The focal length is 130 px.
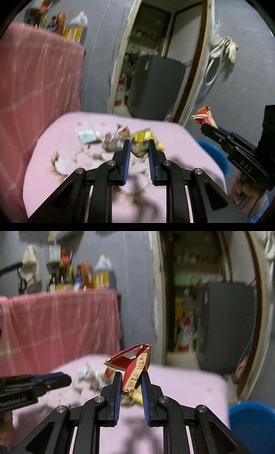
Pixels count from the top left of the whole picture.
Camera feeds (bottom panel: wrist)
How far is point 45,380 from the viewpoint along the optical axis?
0.13 meters

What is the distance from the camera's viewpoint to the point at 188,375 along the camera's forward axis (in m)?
0.30

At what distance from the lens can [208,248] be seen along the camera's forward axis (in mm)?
1289

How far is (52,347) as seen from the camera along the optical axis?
33.8 centimetres

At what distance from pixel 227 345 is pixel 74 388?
3.734 ft

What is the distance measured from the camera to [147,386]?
0.09 metres

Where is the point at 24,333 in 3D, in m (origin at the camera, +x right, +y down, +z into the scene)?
(-0.304, -0.025, 0.237)

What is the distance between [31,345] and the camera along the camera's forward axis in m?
0.27

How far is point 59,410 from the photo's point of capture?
0.06 m

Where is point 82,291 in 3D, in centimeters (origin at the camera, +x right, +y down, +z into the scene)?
(-21.3, -19.8, 42.7)

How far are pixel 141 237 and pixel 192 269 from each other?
4.401 feet

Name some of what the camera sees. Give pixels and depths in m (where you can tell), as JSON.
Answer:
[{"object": "blue bin", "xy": [258, 429]}, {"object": "red wrapper", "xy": [134, 365], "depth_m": 0.117}, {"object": "pink checked cloth", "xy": [59, 329], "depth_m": 0.355}, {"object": "doorway", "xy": [190, 288], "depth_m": 1.417}]

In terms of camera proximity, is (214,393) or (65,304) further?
(65,304)

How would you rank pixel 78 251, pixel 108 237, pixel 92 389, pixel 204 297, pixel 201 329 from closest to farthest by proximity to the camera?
1. pixel 92 389
2. pixel 108 237
3. pixel 78 251
4. pixel 204 297
5. pixel 201 329

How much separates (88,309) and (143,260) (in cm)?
42.7

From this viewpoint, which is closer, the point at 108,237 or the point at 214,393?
the point at 214,393

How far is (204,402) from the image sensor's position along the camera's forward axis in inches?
7.80

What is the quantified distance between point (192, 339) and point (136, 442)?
157.3 cm
